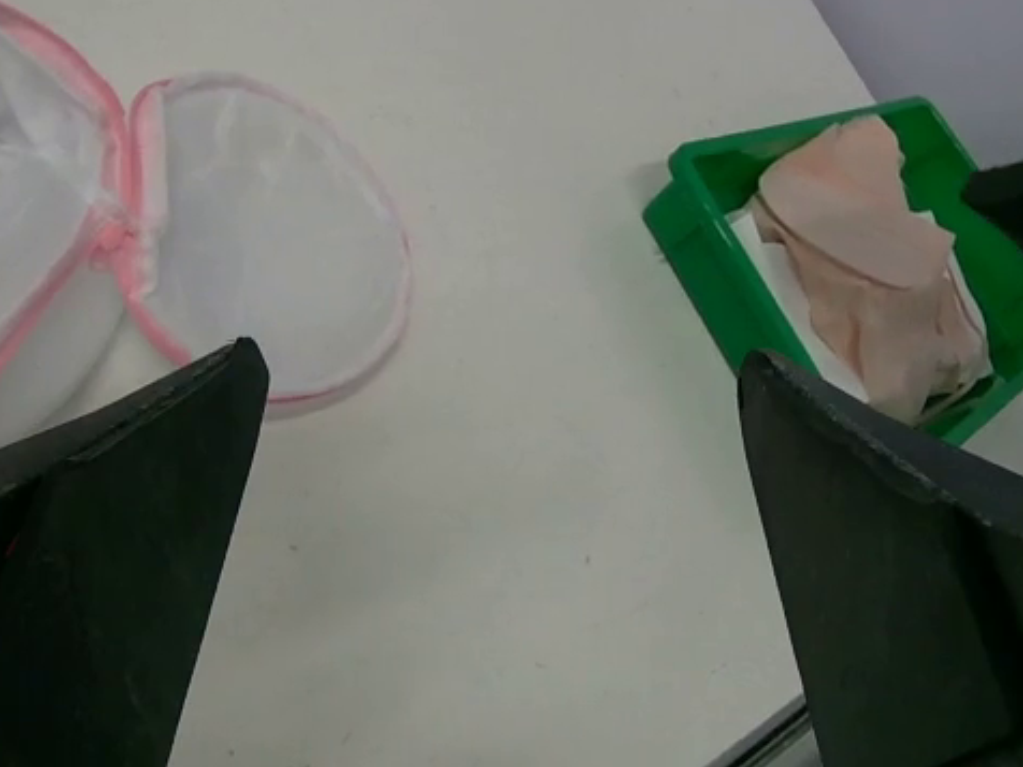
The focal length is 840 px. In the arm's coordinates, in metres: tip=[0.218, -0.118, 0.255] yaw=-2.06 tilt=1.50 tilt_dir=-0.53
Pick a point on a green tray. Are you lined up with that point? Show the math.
Green tray: at (708, 226)
Spot straight below the gripper: (201, 619)
Offset right in the image ≈ 0.235 m
Offset up in the image ≈ 0.246 m
Image right, in the arm's axes = (cos(yaw), sin(yaw)) = (cos(-2.06), sin(-2.06)) = (-0.470, -0.883)
Image up, in the arm's axes = (-sin(yaw), cos(yaw)) = (0.883, -0.470)
Move = offset right × image right + offset up × image up = 0.235 × (-0.470, -0.883) + 0.246 × (0.883, -0.470) = (0.107, -0.323) m
Goal = tip + move = (0.218, -0.118) + (0.107, -0.323) = (0.325, -0.441) m
Distance to move = √(0.107² + (-0.323)²) = 0.340 m
Lined up (within 0.02 m)? 0.340 ≥ 0.02, so no
